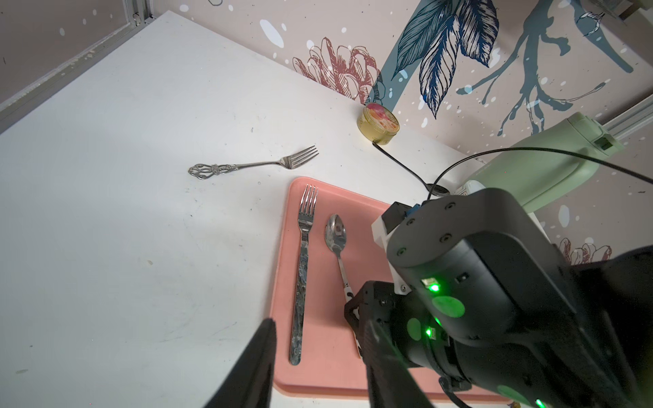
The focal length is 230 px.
the tray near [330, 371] alignment move from the tool axis: 0.9 cm right, 18.8 cm down
TCP to the tray along tool axis: 8.4 cm
measured fingertip distance to the fork near [291, 162]: 33.2 cm
axial distance tip to the spoon near [334, 231]: 22.3 cm
